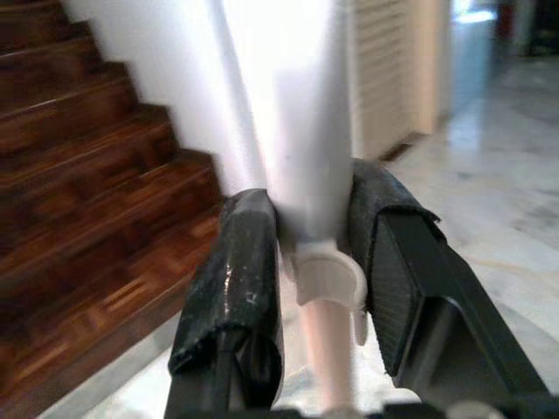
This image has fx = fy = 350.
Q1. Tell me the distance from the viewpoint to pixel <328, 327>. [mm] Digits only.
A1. 94

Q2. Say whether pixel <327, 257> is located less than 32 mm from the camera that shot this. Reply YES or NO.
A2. NO

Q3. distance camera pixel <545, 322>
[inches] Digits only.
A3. 35.7

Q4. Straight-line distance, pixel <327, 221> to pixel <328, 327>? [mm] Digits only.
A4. 32

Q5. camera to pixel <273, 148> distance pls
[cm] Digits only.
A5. 7.6

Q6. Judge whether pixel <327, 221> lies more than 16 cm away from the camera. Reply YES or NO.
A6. NO

